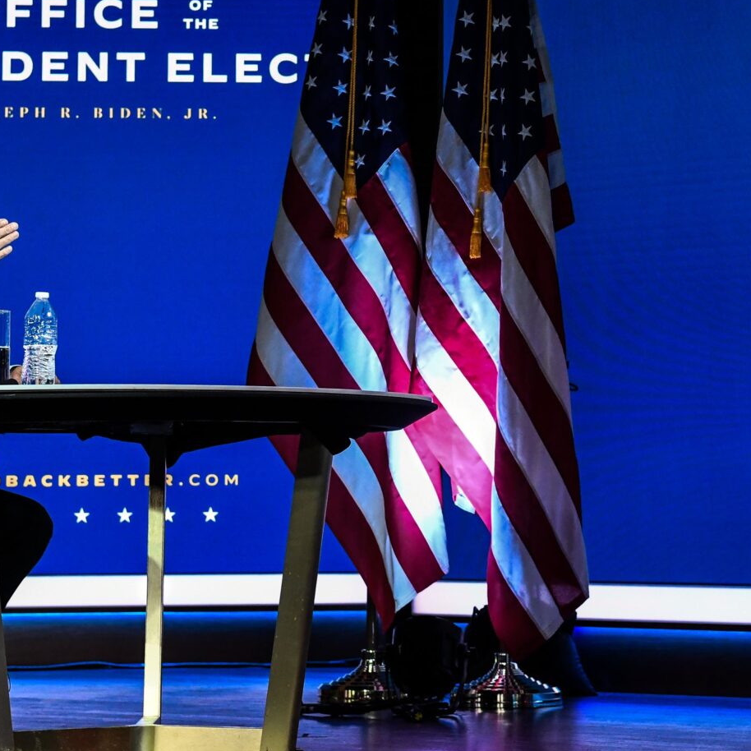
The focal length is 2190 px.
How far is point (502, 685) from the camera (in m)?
5.688
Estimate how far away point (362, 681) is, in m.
5.598
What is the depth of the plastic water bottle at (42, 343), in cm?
445.3
